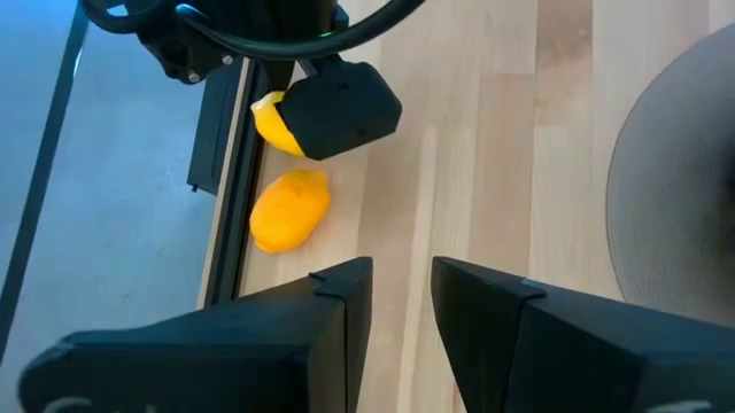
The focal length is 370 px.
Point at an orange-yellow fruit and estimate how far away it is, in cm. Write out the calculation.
Position in the image: (292, 205)
Edge pixels: (262, 248), (317, 170)
Size in pixels = √((317 − 262)² + (248 − 170)²) = 95 px
Actual size ≈ 7.7 cm
Depth = focal length × actual size / size in pixels = 370 × 7.7 / 95 = 30.0 cm
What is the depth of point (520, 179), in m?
0.312
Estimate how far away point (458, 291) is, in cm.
8.7
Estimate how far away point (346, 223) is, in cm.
32.6
